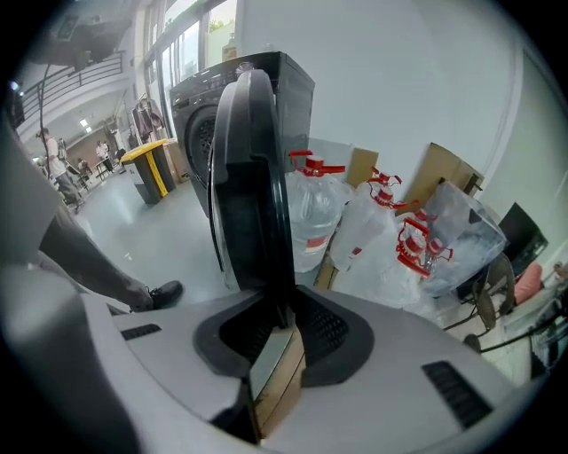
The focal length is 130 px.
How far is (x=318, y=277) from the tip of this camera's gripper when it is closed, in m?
0.714

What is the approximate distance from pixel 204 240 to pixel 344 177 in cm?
118.7

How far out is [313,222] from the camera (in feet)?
1.569

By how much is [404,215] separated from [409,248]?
2.038 feet

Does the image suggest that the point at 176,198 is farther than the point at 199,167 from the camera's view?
Yes

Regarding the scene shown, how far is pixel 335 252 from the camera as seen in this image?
781 mm

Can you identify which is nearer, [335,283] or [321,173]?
[321,173]

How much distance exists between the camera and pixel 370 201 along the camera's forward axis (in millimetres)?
556

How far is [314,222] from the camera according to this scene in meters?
0.478

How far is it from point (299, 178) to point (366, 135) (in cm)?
84.8

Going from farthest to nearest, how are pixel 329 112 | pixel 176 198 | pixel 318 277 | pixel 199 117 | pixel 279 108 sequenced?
1. pixel 176 198
2. pixel 329 112
3. pixel 318 277
4. pixel 199 117
5. pixel 279 108

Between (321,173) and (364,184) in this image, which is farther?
(364,184)

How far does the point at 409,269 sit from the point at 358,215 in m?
0.337

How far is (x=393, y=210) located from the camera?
0.523 metres

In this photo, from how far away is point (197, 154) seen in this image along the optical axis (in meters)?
0.600

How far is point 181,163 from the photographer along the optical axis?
1274 mm

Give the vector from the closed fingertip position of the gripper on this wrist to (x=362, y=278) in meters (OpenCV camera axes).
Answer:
(0.291, 0.161, 0.341)

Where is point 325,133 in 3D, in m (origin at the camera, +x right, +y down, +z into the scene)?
(0.309, -0.718, 0.953)

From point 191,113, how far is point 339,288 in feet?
3.528

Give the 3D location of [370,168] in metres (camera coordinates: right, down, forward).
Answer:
(0.674, -0.431, 0.945)

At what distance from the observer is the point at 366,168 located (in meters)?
0.952

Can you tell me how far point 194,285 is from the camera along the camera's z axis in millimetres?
599

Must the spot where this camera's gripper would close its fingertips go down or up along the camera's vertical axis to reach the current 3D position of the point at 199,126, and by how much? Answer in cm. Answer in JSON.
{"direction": "up", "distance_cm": 49.4}

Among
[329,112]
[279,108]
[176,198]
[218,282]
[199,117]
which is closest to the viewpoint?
[279,108]

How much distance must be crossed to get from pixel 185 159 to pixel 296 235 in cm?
74.0

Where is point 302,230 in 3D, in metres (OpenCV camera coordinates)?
(0.058, 0.034, 0.513)

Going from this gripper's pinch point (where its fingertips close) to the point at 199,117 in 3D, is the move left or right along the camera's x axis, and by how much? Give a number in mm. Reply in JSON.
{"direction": "left", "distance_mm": 370}
